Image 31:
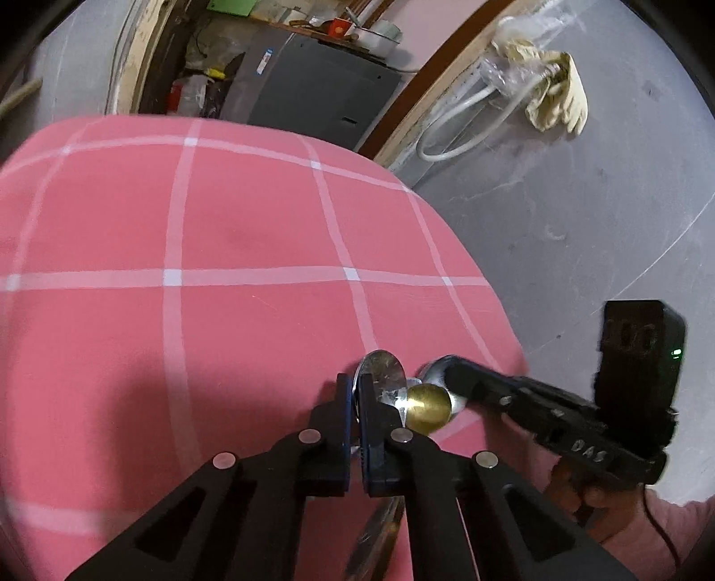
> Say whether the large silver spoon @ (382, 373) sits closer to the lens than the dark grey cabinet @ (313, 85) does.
yes
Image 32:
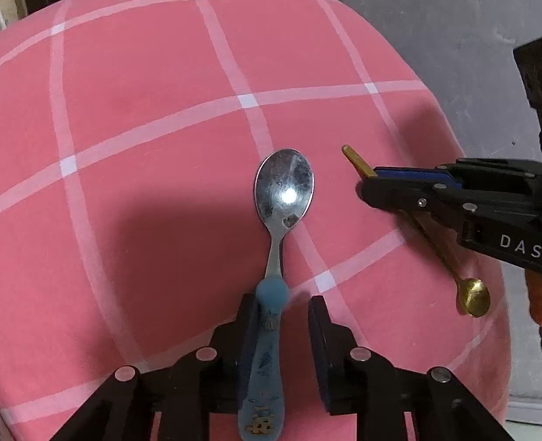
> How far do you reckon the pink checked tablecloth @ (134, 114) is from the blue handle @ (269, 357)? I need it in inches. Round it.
5
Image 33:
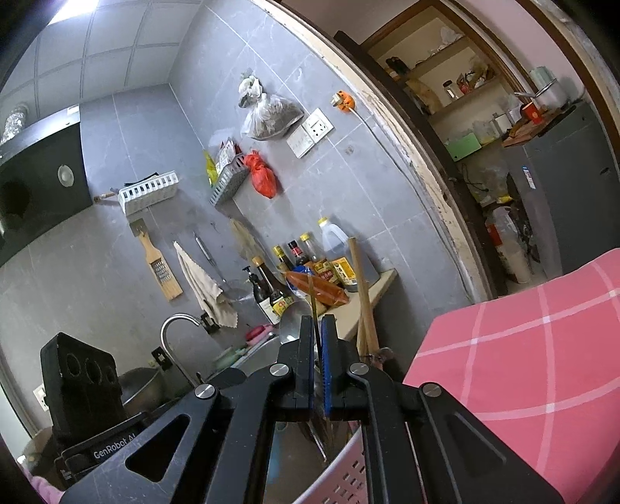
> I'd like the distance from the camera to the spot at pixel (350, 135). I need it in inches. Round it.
24
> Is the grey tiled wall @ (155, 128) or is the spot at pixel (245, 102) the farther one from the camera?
grey tiled wall @ (155, 128)
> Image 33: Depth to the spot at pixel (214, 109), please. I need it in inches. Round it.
34
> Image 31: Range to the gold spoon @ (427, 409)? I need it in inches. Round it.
5
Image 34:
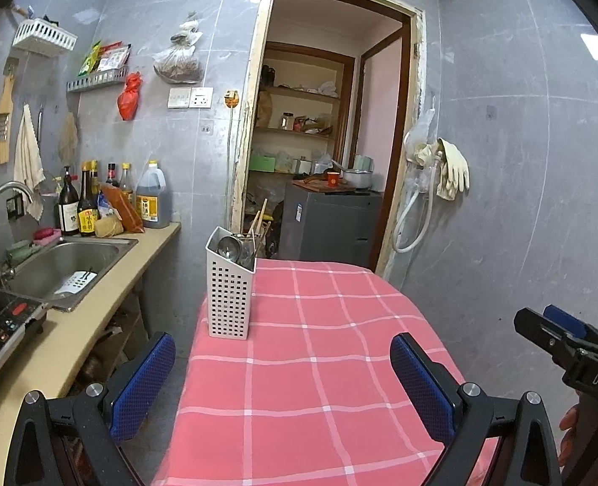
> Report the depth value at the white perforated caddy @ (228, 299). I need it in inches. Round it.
16
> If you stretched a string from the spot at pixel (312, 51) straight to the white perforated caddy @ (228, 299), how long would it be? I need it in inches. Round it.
91
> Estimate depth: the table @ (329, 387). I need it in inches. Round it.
13
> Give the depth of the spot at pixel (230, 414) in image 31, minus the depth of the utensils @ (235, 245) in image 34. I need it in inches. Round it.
-14
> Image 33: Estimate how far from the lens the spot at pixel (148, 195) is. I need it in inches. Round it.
28
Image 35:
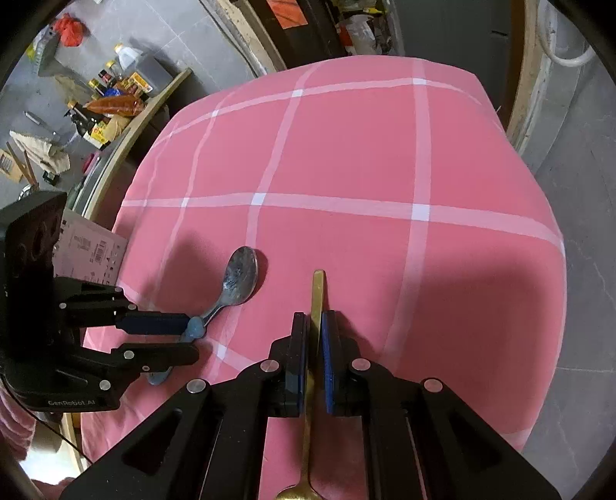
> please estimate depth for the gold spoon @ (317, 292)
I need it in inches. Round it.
5
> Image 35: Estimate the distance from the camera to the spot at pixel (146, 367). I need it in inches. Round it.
4
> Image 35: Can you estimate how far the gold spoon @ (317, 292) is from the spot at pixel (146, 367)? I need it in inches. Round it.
5
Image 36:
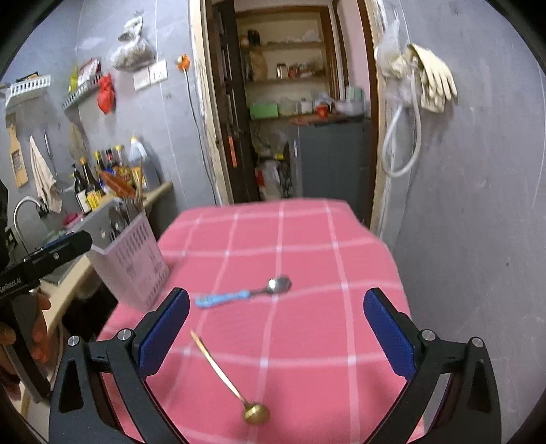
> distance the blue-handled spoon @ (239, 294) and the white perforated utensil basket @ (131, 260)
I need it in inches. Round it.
7
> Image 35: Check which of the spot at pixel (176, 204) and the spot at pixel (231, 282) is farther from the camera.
spot at pixel (176, 204)
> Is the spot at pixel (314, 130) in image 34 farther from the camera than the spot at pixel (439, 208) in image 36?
yes
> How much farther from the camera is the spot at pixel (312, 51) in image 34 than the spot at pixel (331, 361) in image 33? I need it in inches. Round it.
69
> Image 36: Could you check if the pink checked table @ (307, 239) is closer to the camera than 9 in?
no
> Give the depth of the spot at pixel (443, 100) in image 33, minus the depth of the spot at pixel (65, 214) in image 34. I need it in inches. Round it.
26
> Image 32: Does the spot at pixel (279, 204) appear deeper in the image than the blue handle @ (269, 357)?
yes
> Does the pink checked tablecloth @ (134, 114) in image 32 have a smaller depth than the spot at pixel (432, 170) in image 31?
yes
